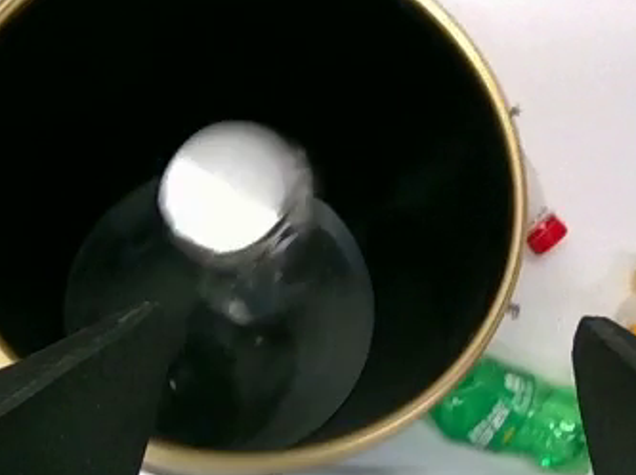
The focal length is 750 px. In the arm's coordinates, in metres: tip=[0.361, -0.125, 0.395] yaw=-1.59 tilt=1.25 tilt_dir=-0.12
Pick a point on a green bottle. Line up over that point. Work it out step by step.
Green bottle: at (505, 409)
Spot straight below the gripper: (232, 459)
Offset right in the picture ~ 0.168 m
Offset up in the picture ~ 0.032 m
Picture right, in the arm's axes = (cos(yaw), sin(yaw)) = (cos(-1.59), sin(-1.59)) = (-0.019, -1.000)
Picture up, in the arm's axes = (-sin(yaw), cos(yaw)) = (1.000, -0.019)
Move = offset right * picture right + offset up * picture up = 0.168 * (-0.019, -1.000) + 0.032 * (1.000, -0.019) = (0.029, -0.169) m
Goal = tip + move = (0.361, -0.125) + (0.029, -0.169) = (0.390, -0.294) m
Length of the move = sqrt(0.029**2 + (-0.169)**2) = 0.171 m
Lined up before the move (within 0.02 m)? 0.171 >= 0.02, so no
